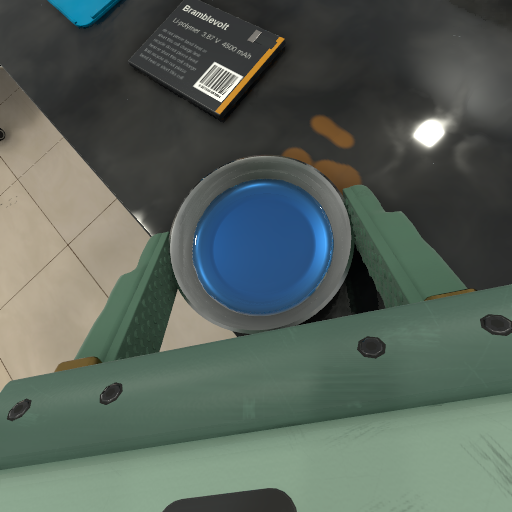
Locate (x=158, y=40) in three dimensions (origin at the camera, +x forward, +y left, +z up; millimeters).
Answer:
(219, 65, 144)

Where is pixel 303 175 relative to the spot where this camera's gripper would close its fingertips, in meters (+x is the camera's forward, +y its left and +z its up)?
(-0.005, -0.020, 0.024)

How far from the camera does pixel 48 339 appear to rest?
107.2cm

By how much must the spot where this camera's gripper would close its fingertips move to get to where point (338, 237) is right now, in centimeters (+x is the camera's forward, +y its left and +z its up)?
(-1.3, -3.4, -0.5)

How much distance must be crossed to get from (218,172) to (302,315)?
0.075m

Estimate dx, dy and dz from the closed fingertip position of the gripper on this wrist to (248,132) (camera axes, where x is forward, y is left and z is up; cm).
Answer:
(3.8, 0.5, 5.9)

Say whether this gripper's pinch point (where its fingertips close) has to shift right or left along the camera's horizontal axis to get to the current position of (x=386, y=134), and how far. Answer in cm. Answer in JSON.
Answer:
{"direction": "right", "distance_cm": 6.8}

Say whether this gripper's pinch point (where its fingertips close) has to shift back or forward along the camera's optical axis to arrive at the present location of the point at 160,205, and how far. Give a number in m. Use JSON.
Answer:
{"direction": "forward", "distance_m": 0.036}

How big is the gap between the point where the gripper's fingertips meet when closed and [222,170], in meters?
0.032

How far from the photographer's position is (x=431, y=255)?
0.091 metres

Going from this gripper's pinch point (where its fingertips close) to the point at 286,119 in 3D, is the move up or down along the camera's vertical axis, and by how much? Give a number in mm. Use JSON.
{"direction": "up", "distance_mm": 66}

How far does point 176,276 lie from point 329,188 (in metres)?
0.075

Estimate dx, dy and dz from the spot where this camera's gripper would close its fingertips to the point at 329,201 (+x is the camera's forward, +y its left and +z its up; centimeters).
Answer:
(-1.0, -3.1, 1.1)

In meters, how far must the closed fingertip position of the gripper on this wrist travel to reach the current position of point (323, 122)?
0.078

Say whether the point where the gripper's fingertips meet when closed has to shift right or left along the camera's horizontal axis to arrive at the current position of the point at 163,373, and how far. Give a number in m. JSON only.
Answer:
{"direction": "left", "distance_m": 0.019}

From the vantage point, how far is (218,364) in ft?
0.208

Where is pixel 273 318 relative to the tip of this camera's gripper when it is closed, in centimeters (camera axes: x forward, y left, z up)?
(-1.7, -0.6, -3.8)

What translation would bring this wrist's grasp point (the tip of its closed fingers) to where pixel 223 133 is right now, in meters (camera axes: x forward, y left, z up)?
(0.042, 0.020, 0.060)

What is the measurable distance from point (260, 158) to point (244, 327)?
7.6 centimetres

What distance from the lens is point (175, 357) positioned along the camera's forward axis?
0.223ft
